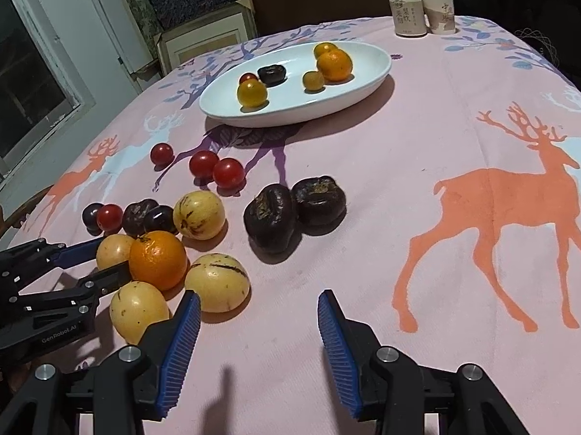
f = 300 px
Which direction, right or left as seen in the image, should the red tomato at pixel column 227, row 173 be nudged to get it farther from the large orange at pixel column 335, row 63?
Answer:
left
To crop this photo so the large orange at pixel column 335, row 63 is cut out but the red tomato at pixel column 227, row 173 stays in, which side should be trimmed: left or right?
Answer:
right
